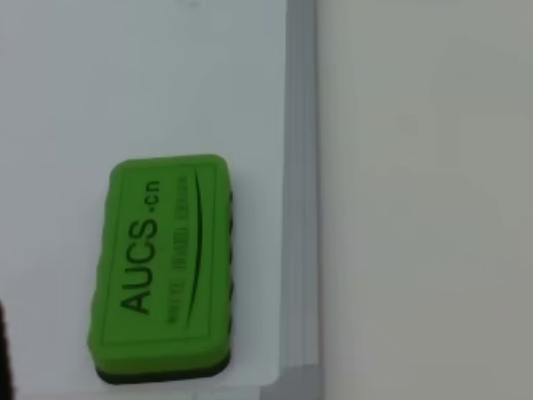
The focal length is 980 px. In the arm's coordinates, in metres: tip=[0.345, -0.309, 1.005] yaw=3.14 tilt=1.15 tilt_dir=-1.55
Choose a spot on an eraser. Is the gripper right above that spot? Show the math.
Eraser: pixel (162, 265)
Where the gripper would land: below the image
Offset right in the image ≈ -0.073 m
Offset up in the image ≈ 0.176 m
Image right, in the arm's axes = (cos(yaw), sin(yaw)) = (cos(3.14), sin(3.14)) = (-1.000, 0.002)
Image up, in the arm's axes = (-sin(yaw), cos(yaw)) = (-0.002, -1.000)
Move = offset right × image right + offset up × image up = -0.073 × (-1.000, 0.002) + 0.176 × (-0.002, -1.000) = (0.073, -0.176) m
Goal = tip + move = (0.345, -0.309) + (0.073, -0.176) = (0.418, -0.485) m
Distance to move = √(0.073² + (-0.176)²) = 0.191 m
Lined up (within 0.02 m)? 0.191 ≥ 0.02, so no
